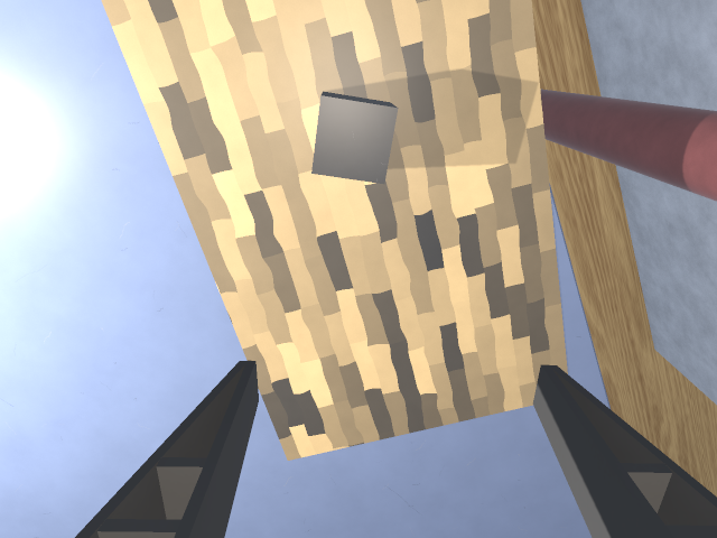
### Where along the depth axis is the cube at [353, 138], counting from the camera (mm)? Return JSON.
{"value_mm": 371}

### Is it more than 1300 mm from the camera to the spot at pixel [141, 455]? Return JSON.
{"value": false}

### is the spot at pixel [354, 249] more distant from the lens than the spot at pixel [472, 506]
Return JSON.
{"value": false}

### Is the spot at pixel [697, 43] farther from the camera than the spot at pixel [96, 495]? Return JSON.
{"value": true}

### For this image, determine the depth of the spot at pixel [520, 414]. Give it in mm. Return JSON.
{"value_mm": 553}

### Is the spot at pixel [705, 373] at less than 3000 mm from the camera? Return JSON.
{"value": true}

